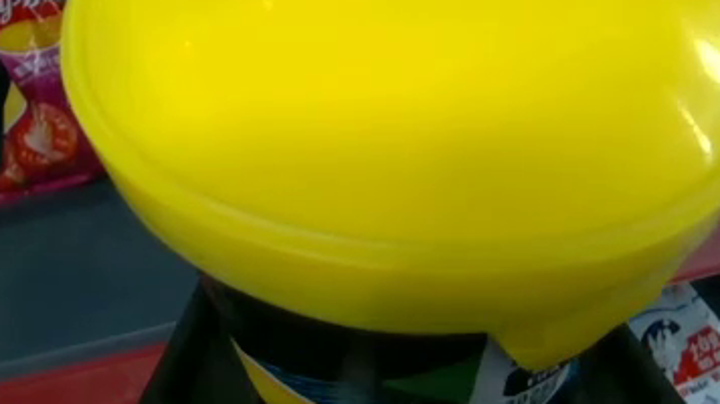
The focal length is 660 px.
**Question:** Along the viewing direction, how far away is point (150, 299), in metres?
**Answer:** 0.374 metres

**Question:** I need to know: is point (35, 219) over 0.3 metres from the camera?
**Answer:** yes

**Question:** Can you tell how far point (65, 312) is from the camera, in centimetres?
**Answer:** 37.5 centimetres

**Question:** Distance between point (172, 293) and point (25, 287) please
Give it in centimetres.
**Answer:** 10.2 centimetres

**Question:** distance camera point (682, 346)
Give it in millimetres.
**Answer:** 733 millimetres

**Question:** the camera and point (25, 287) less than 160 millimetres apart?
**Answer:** no

